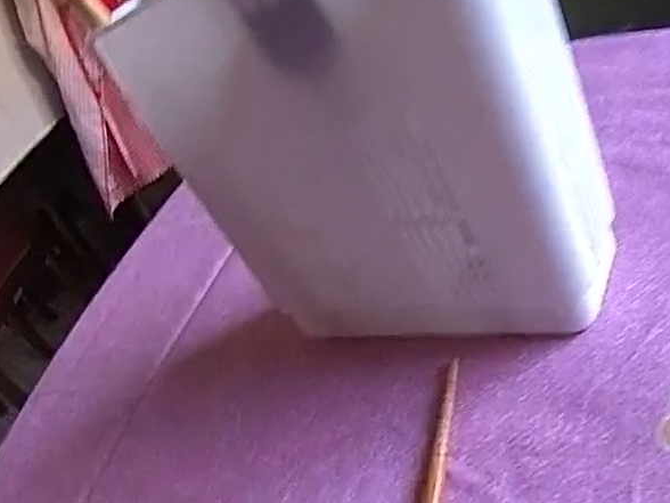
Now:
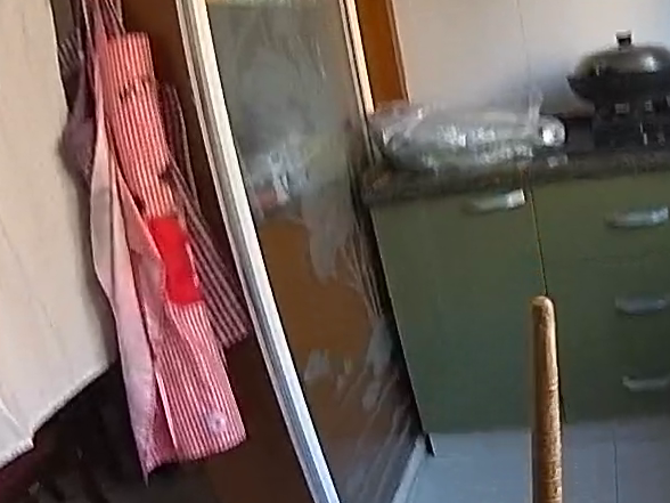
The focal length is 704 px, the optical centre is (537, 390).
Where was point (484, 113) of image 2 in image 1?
out of view
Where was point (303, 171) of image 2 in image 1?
out of view
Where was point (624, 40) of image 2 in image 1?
out of view
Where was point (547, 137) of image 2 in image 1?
out of view
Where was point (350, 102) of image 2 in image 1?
out of view
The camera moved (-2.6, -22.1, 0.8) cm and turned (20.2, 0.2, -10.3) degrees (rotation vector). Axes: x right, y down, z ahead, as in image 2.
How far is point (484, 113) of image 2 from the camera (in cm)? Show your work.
In image 1: out of view, so can't triangulate
Depth ≈ 167.0 cm
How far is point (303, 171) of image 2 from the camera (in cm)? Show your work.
In image 1: out of view, so can't triangulate
Depth ≈ 137.0 cm
